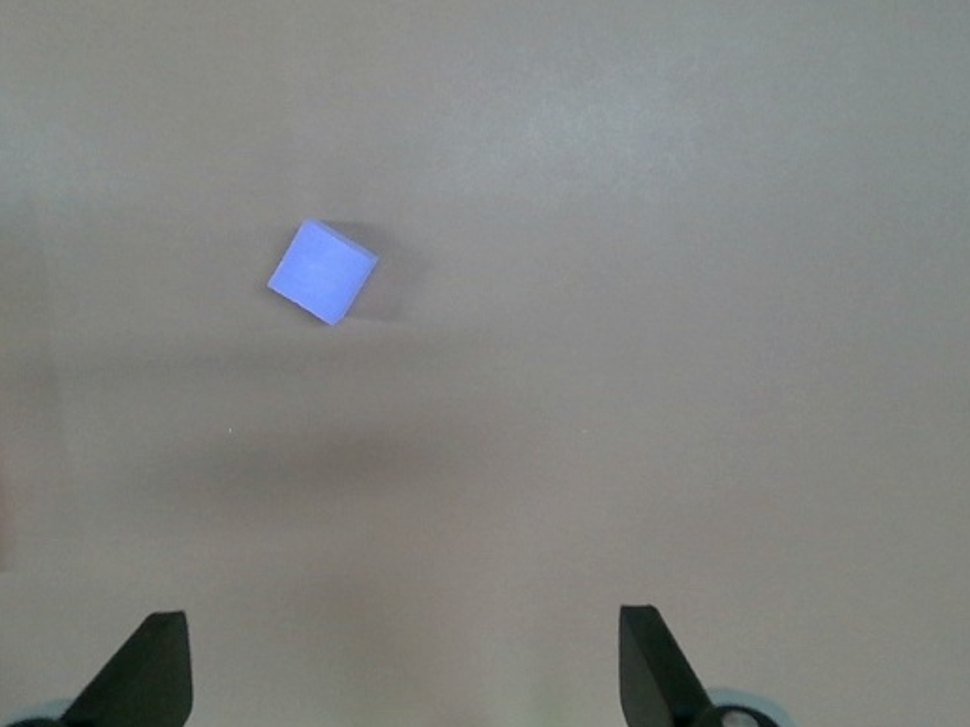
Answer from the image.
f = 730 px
The lateral move that lines the hand up with the blue block at pixel [322, 273] is 8.6 cm to the left.
Depth-wise, along the approach, the blue block at pixel [322, 273] lies in front of the fingers by 40.6 cm.
Seen from the hand camera, aiming at the blue block at pixel [322, 273] calls for a shift up.
